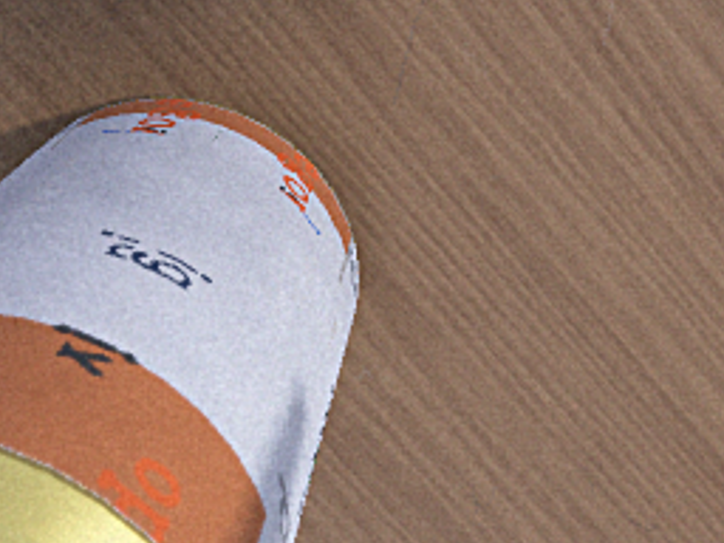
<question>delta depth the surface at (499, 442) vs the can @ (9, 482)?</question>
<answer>13.0 centimeters.</answer>
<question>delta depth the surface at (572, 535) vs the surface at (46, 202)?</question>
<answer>8.1 centimeters.</answer>
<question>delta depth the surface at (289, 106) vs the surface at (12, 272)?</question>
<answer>7.4 centimeters.</answer>
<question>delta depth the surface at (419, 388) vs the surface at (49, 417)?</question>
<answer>11.9 centimeters.</answer>
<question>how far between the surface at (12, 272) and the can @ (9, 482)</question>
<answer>3.9 centimeters.</answer>
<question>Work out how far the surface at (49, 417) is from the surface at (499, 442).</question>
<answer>13.7 centimeters.</answer>
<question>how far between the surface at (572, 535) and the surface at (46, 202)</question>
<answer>13.5 centimeters.</answer>
